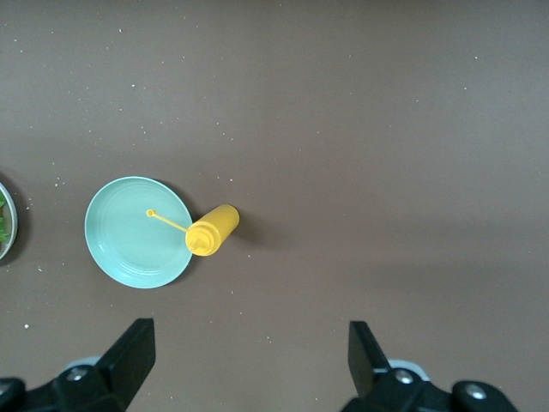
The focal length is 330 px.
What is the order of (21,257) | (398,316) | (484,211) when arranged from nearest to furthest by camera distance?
(484,211)
(398,316)
(21,257)

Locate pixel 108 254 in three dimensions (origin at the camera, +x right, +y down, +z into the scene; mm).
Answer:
(-302, 84, 593)

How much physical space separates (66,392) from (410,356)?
2.007 ft

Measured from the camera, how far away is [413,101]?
1.693ft

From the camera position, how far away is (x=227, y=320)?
610 mm

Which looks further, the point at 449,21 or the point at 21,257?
the point at 21,257

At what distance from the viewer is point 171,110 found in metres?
0.553

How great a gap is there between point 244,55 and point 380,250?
1.275 feet

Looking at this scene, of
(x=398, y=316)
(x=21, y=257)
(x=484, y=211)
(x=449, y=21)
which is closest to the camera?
(x=449, y=21)

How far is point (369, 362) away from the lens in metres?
0.115

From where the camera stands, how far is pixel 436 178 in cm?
53.2

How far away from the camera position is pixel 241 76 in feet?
1.751

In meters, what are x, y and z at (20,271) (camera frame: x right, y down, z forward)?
(-0.495, 0.124, 0.634)

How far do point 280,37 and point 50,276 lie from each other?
1.985 ft

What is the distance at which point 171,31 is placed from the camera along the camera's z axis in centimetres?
53.2

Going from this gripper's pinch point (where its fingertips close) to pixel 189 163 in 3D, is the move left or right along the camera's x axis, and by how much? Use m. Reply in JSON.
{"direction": "left", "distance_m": 0.138}

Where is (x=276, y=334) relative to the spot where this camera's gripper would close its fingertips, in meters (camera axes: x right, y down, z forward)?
(0.011, 0.172, 0.441)

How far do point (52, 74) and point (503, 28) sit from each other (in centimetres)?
72.5

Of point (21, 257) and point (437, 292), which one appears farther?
point (21, 257)

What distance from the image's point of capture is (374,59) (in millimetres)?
511

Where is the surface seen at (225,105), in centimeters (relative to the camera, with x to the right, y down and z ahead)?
(-8.5, -16.8, 54.4)

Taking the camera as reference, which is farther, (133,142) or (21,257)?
(21,257)

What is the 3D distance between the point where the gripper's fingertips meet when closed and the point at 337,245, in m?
0.417

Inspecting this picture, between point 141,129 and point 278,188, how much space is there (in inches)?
10.04

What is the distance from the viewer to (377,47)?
0.508 m

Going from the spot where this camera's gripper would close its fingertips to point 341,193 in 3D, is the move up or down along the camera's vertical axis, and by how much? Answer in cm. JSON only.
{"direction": "up", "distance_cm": 8.3}

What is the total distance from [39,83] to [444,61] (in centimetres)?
67.0
